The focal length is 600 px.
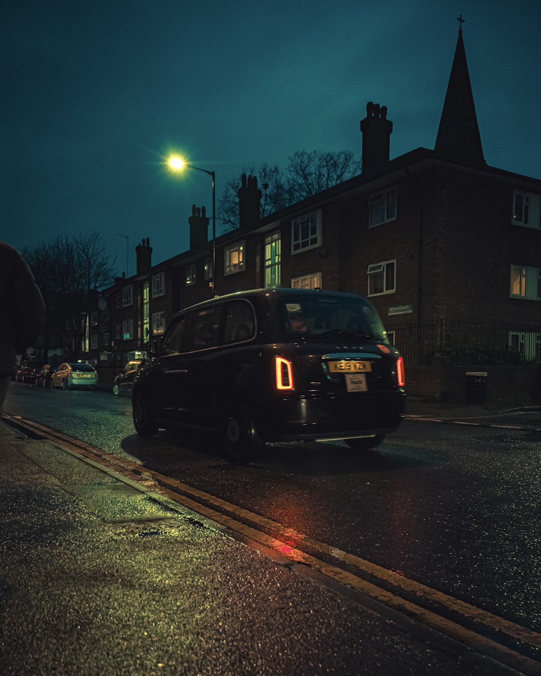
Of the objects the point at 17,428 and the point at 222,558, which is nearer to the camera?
the point at 222,558

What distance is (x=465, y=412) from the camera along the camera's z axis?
15.1 meters

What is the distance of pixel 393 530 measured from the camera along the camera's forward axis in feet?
14.3

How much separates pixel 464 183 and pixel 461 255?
2.86 m

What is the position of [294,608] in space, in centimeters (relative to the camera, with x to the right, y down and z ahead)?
(11, 132, 290)

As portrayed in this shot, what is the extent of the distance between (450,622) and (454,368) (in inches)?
635

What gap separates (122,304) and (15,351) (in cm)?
5401

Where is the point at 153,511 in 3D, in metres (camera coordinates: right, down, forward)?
(-0.94, 1.41, 4.83)

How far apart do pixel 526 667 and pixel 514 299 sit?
76.9 ft

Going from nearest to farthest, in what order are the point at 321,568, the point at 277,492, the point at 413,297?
the point at 321,568, the point at 277,492, the point at 413,297

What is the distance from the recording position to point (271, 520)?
15.1 feet

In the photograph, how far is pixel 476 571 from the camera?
138 inches

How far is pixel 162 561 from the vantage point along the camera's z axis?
3592 millimetres

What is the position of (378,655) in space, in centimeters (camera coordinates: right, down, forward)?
(45, 131, 245)

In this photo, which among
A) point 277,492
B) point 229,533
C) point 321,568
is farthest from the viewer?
point 277,492

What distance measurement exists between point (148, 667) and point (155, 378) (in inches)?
277

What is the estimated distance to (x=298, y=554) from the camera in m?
3.75

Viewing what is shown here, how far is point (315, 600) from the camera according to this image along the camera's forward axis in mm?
3006

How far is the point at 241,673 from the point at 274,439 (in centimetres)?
437

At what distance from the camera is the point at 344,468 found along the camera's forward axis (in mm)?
6824

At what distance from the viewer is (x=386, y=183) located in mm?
24234

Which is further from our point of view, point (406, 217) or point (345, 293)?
point (406, 217)

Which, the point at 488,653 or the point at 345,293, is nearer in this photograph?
the point at 488,653
